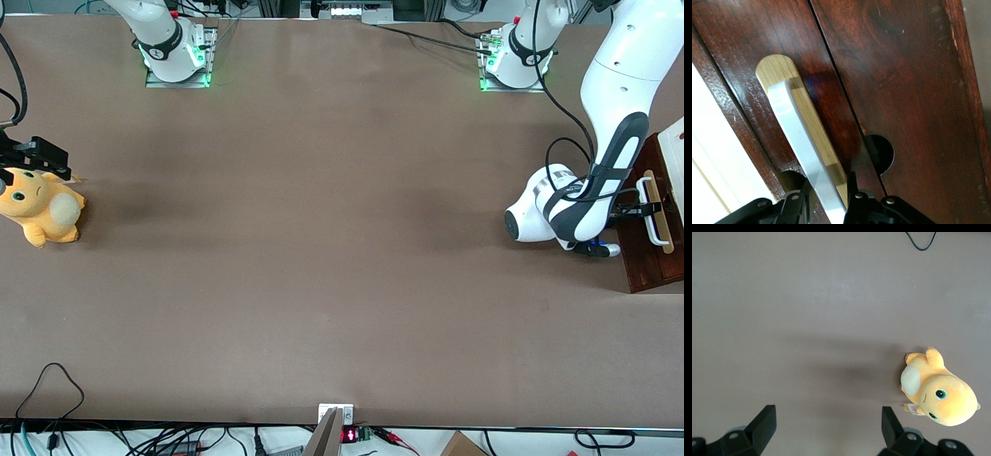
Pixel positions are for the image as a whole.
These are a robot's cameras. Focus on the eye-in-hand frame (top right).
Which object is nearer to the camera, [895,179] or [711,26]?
[711,26]

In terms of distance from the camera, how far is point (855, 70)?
0.469 feet

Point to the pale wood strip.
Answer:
[784, 77]

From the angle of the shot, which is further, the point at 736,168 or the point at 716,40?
the point at 736,168

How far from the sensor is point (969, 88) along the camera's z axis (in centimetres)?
15.8

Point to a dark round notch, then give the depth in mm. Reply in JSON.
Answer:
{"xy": [881, 152], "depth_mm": 162}

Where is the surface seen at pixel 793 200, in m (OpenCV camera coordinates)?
(-0.031, 0.053, 0.111)

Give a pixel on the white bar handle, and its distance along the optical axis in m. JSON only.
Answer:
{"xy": [802, 144], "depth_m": 0.117}

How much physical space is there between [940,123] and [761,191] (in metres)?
0.17

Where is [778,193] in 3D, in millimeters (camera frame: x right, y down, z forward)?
(-58, 71, 162)

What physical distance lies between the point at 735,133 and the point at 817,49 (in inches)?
3.70

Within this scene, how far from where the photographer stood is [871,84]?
0.15 m

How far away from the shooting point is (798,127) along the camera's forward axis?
114 millimetres

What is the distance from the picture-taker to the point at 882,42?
14.0cm

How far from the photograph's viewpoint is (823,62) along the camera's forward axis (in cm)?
13.9

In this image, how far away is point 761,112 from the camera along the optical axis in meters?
0.14

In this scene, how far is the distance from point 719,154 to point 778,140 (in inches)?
1.95

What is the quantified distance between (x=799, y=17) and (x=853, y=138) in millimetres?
102

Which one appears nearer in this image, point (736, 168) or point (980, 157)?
point (736, 168)

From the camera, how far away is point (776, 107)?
4.39 inches
